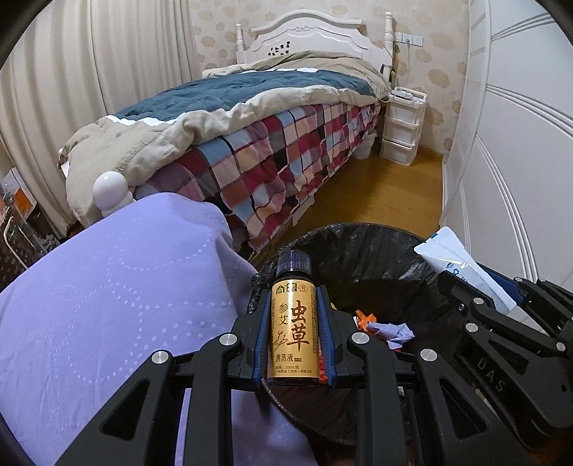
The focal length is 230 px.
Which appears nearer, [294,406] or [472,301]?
[472,301]

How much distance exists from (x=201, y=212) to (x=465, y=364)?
28.8cm

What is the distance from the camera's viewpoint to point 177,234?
0.665 feet

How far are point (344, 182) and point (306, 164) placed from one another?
0.68m

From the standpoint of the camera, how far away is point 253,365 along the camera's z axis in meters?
0.07

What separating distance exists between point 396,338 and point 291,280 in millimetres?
231

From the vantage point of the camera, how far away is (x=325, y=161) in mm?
896

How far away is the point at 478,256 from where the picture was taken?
45.1cm

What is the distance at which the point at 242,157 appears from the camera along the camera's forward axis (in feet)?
1.64

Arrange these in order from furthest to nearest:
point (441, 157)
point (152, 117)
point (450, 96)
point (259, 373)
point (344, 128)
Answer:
point (441, 157) > point (450, 96) > point (344, 128) > point (152, 117) > point (259, 373)

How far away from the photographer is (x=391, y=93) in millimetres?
1304

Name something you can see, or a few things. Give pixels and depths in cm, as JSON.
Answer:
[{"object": "tube", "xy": [456, 267], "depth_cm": 12.9}, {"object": "small brown bottle", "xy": [293, 335], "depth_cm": 9.3}, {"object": "black-lined trash bin", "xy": [364, 250], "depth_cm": 29.7}, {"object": "bed", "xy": [272, 138], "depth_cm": 57.5}, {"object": "purple cloth", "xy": [104, 305], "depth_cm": 14.3}]

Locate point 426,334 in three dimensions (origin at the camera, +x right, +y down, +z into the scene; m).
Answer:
(0.187, 0.135, 0.239)

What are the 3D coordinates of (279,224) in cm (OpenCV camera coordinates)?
(-2.2, -2.8, 72.6)

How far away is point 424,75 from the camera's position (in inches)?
48.65

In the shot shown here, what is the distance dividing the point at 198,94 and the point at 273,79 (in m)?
0.35

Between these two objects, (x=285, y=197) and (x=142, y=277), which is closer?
(x=142, y=277)

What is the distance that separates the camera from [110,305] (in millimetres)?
143
